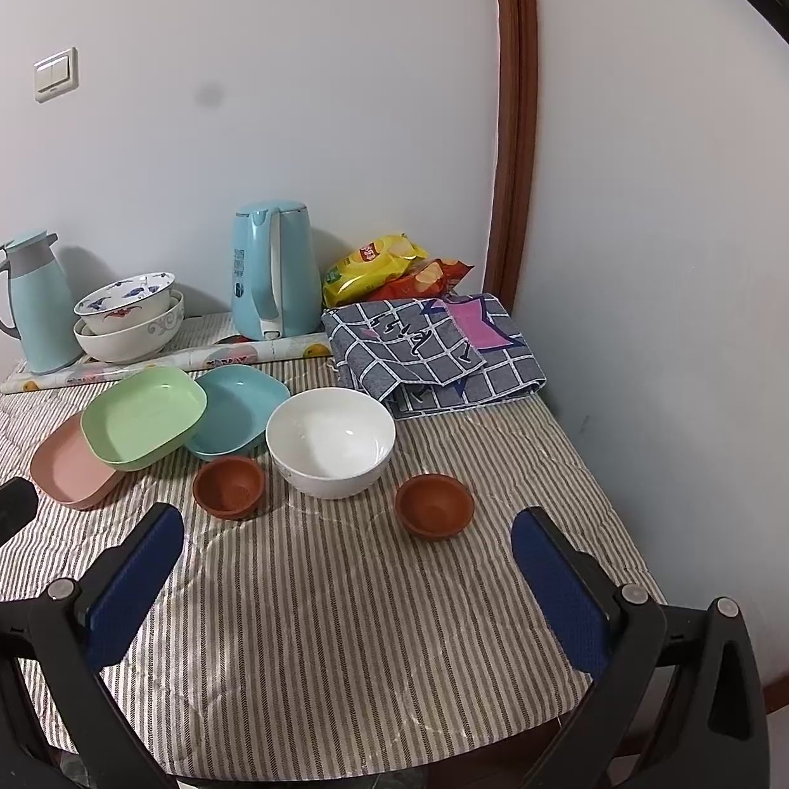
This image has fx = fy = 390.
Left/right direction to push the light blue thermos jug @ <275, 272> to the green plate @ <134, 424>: left.
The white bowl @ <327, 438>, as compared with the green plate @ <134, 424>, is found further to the right in the image.
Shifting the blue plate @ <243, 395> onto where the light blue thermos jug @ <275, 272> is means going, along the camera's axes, 34 millimetres right, 169 millimetres up and 23 millimetres forward.
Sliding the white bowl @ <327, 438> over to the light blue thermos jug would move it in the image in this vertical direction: up.
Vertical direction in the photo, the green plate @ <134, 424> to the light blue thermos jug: up.
